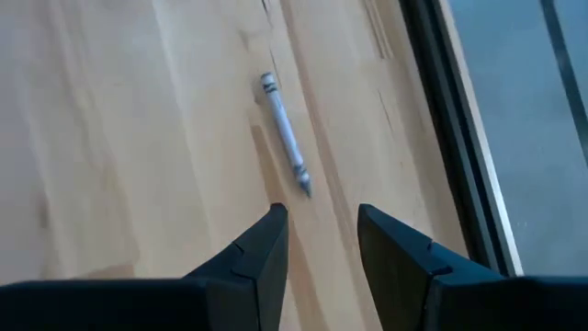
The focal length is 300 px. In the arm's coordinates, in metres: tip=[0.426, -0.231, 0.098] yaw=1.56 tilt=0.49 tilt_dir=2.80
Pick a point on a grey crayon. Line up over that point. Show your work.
Grey crayon: pixel (285, 133)
Going straight down, the gripper lands at: (289, 207)
Gap right in the image ~ -0.005 m
Gap up in the image ~ 0.051 m
Image right, in the arm's axes = (cos(yaw), sin(yaw)) = (cos(1.56), sin(1.56)) = (0.011, 1.000)
Image up, in the arm's axes = (-sin(yaw), cos(yaw)) = (-1.000, 0.011)
Move = gap right * image right + gap up * image up = -0.005 * (0.011, 1.000) + 0.051 * (-1.000, 0.011) = (-0.051, -0.004) m
Goal = tip + move = (0.426, -0.231) + (-0.051, -0.004) = (0.375, -0.235) m
Length of the move = sqrt((-0.051)**2 + (-0.004)**2) = 0.051 m
Lined up before the move (within 0.02 m)? 0.051 >= 0.02, so no
